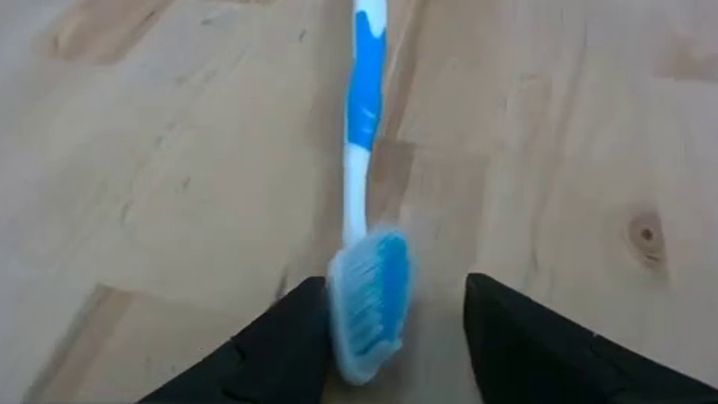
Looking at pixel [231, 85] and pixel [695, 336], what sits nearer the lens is pixel [695, 336].
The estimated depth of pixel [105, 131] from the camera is 15.3 cm.
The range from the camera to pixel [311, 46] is 17.7 cm.
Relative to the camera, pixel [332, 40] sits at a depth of 18.0 cm.
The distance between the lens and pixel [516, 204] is 12.8 cm.
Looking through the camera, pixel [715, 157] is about 13.6 cm away.
